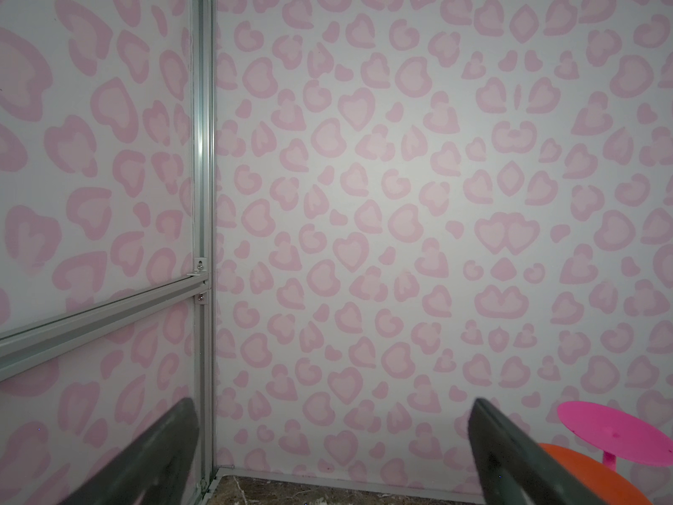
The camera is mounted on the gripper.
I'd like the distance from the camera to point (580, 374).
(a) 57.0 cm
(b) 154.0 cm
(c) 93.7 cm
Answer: a
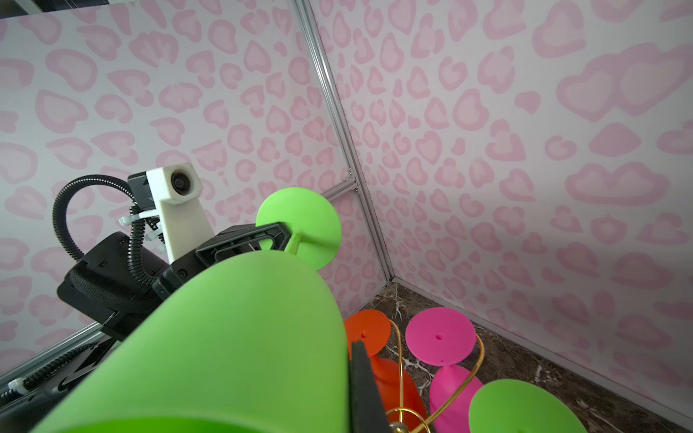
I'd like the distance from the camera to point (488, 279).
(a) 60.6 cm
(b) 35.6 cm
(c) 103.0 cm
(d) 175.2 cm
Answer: a
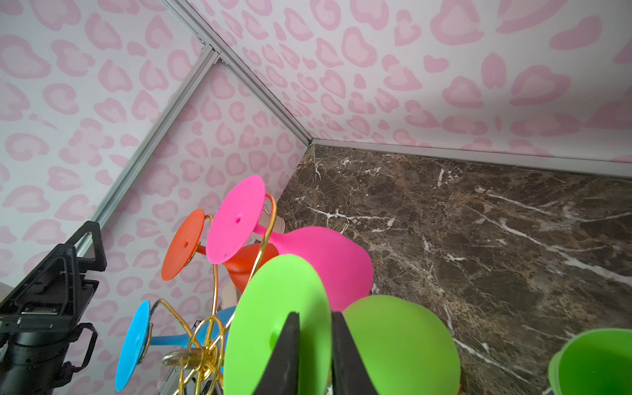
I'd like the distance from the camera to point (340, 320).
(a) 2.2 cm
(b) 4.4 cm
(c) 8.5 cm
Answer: c
